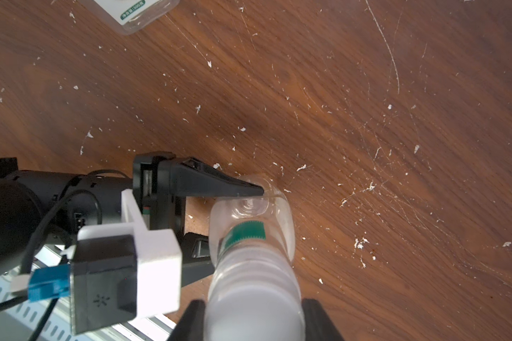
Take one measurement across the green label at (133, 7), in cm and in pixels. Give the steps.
Actual size ≈ 3.0 cm
Edge pixels: (120, 18), (144, 0)
Apparent size = √((144 − 120)² + (18 − 0)²) = 30 px
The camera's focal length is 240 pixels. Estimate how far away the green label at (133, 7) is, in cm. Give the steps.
Depth = focal length × actual size / apparent size = 240 × 3.0 / 30 = 24.0 cm
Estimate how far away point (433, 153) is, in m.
0.29
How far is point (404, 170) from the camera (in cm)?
29.6
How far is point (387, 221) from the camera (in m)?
0.30
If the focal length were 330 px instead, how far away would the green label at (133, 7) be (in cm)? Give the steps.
Depth = focal length × actual size / apparent size = 330 × 3.0 / 30 = 33.0 cm
